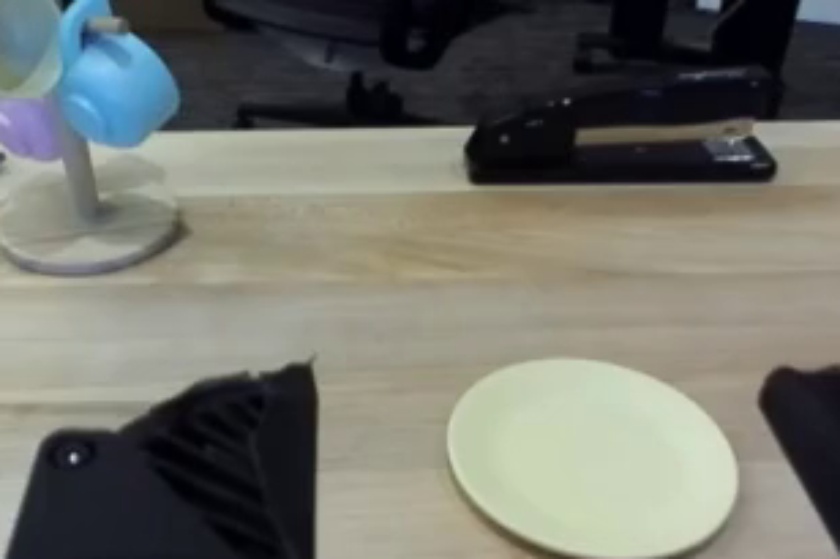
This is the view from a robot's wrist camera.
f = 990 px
Side to side, the width of the cream plate is about 115 mm.
The cream plate lies at roughly 407 mm from the camera.
